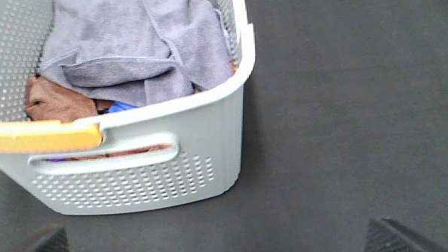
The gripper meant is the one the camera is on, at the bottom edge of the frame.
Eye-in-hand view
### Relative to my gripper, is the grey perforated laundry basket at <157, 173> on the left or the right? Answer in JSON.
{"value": "left"}

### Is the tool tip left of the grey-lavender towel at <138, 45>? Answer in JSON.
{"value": false}

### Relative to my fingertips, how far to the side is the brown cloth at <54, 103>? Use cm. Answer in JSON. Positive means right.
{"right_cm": -18.5}

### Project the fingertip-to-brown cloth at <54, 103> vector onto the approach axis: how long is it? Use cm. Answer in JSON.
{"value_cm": 33.6}

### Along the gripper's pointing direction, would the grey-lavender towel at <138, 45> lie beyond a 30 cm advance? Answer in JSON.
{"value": true}

